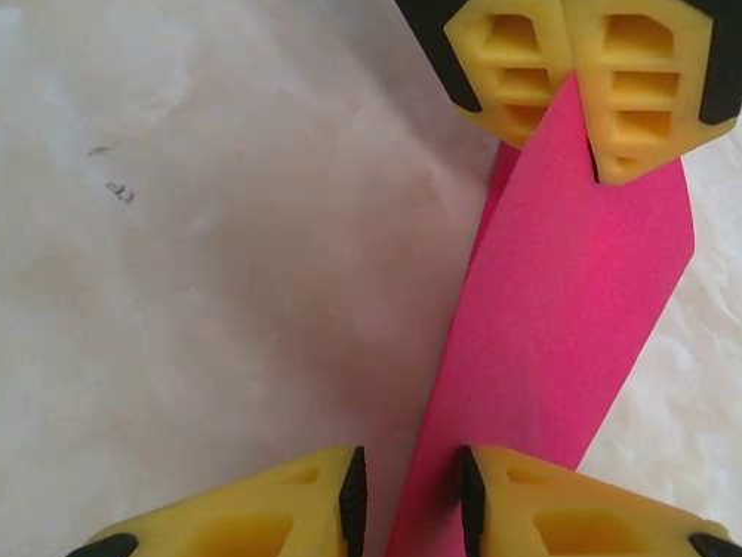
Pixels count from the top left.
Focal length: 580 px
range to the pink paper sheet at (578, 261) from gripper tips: 2 in
